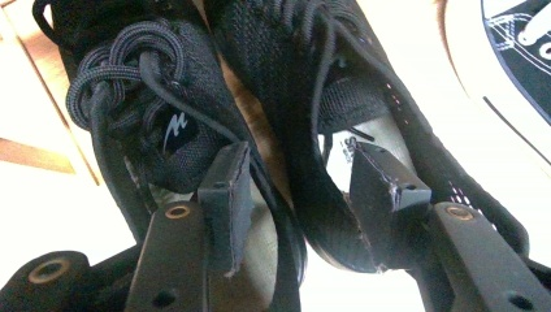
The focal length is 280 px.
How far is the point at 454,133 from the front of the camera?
0.220m

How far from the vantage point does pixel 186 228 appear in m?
0.066

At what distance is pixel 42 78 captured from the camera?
22.6 centimetres

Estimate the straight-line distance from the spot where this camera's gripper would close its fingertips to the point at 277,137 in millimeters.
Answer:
90

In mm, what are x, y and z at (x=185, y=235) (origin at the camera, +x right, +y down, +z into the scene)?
(-20, 18, 64)

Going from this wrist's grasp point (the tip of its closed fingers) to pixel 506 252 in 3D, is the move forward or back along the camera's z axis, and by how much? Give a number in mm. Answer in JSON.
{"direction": "back", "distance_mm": 56}

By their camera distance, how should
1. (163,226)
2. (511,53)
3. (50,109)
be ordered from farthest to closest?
(50,109) > (511,53) > (163,226)

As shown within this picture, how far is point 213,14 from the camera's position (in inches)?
7.65

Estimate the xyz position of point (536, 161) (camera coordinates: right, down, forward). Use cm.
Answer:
(20.0, 0.4, 21.5)

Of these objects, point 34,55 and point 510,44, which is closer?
point 510,44

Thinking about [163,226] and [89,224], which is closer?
[163,226]

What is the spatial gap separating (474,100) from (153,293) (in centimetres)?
26.0

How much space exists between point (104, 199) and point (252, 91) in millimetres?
132

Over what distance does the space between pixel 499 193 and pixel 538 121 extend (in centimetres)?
5.6

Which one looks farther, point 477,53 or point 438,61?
point 438,61

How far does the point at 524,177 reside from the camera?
0.213 metres

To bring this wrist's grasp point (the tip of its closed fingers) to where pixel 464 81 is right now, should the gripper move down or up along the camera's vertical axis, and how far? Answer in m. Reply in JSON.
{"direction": "up", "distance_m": 0.067}

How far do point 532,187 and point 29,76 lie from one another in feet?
1.318

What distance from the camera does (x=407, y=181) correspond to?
0.077 meters

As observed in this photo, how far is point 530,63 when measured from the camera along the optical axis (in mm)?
193

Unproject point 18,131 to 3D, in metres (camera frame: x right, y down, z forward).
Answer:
(-0.205, -0.019, 0.223)

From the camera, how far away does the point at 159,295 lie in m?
0.049

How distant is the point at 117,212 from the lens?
0.209 metres

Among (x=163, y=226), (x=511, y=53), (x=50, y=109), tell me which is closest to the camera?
(x=163, y=226)

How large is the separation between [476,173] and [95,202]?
0.284 metres

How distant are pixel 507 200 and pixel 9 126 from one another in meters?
0.391

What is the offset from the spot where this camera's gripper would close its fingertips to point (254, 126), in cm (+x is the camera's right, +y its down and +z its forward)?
(-2.6, -3.0, 10.3)
